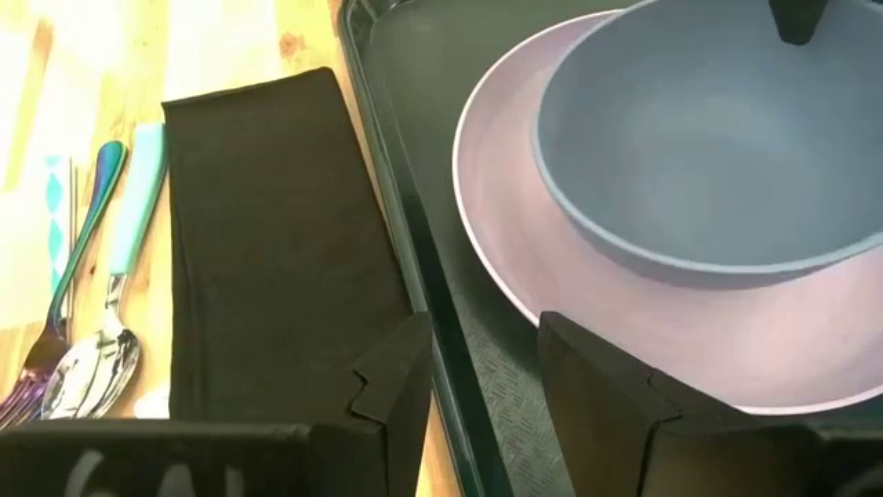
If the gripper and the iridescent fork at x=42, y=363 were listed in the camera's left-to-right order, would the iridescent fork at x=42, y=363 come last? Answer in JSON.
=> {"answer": "no"}
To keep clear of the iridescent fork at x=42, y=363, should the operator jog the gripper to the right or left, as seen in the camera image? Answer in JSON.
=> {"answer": "right"}
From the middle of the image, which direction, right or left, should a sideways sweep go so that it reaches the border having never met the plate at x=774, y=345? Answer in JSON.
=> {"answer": "left"}
